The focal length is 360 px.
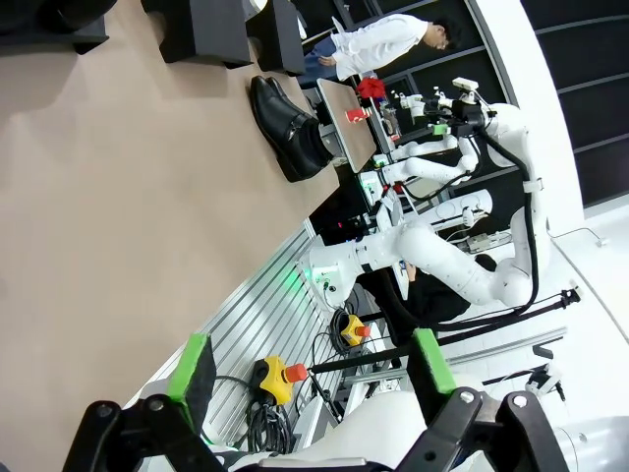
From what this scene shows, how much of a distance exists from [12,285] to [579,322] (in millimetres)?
2940

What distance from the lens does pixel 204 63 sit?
0.62 metres

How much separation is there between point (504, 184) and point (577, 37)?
2.10 m

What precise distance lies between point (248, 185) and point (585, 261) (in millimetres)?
3438

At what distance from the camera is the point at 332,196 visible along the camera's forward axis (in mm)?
2149

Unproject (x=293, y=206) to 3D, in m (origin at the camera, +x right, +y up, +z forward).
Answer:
(-0.047, 0.079, 0.814)

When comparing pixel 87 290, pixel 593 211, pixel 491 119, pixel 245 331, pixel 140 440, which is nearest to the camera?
pixel 140 440

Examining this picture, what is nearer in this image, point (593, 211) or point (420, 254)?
point (420, 254)

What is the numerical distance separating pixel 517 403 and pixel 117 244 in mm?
390

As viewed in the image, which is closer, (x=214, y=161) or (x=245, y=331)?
(x=214, y=161)

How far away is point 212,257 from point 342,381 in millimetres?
735

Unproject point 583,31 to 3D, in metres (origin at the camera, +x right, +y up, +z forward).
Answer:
(3.116, 2.421, 2.714)

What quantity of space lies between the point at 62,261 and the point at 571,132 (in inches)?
177.15

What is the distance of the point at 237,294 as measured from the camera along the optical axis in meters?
0.76

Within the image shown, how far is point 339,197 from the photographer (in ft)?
7.00

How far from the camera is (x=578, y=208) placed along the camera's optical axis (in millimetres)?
3382

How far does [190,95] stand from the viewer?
555 mm

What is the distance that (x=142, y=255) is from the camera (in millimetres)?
386

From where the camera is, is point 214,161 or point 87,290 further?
point 214,161

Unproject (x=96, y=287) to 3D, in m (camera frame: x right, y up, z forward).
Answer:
(-0.221, -0.047, 0.315)

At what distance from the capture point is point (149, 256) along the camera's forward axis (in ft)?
1.30

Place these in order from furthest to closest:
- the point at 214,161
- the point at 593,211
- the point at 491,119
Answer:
1. the point at 593,211
2. the point at 491,119
3. the point at 214,161

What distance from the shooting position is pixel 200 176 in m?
0.53
